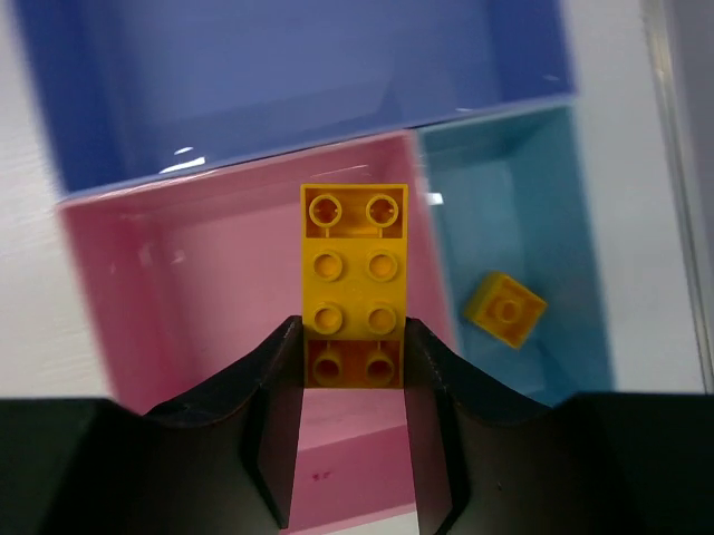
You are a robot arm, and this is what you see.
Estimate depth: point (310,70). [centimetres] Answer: 24.6 cm
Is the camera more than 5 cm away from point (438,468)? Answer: yes
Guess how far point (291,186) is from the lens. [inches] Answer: 9.7 in
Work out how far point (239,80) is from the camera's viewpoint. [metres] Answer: 0.243 m
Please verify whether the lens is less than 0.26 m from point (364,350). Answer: yes
